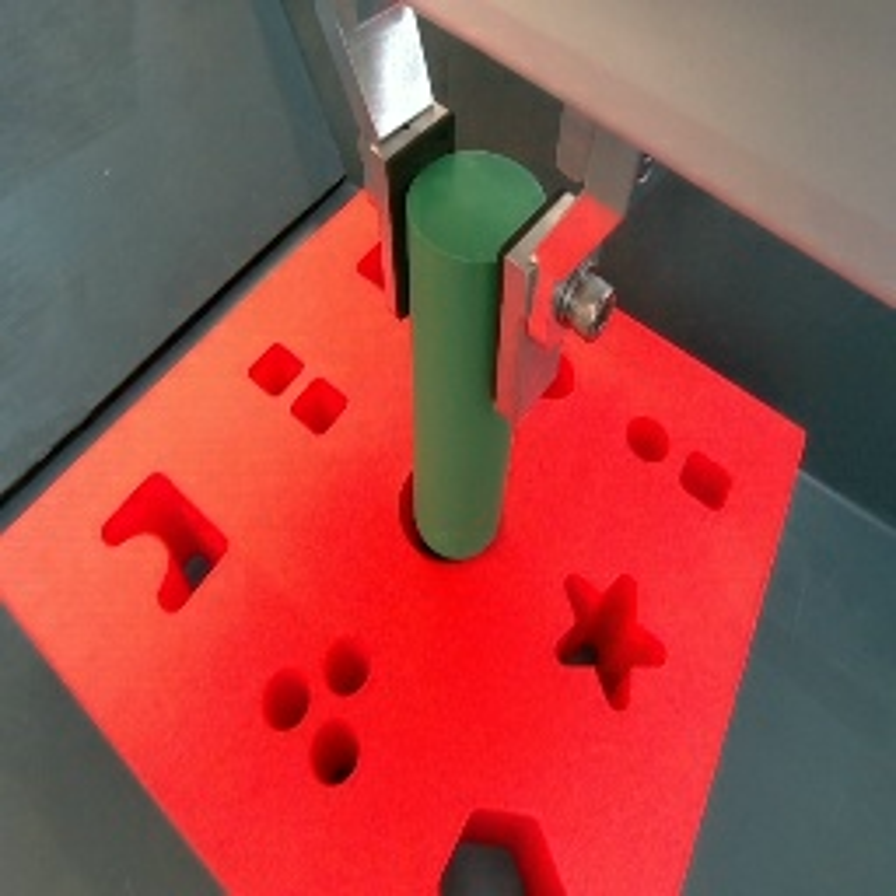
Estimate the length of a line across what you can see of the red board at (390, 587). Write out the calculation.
Real size ≈ 23.4 cm
Opposite edges: (89, 455), (723, 734)
Size in pixels = √((723 − 89)² + (734 − 455)²) = 693 px
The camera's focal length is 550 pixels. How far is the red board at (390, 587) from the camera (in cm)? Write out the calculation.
Depth = focal length × real size / size in pixels = 550 × 23.4 / 693 = 18.6 cm
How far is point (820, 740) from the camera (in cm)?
22.1
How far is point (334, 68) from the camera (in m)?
0.342
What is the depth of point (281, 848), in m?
0.150
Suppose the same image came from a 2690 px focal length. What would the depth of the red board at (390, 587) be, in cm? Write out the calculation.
Depth = focal length × real size / size in pixels = 2690 × 23.4 / 693 = 90.8 cm
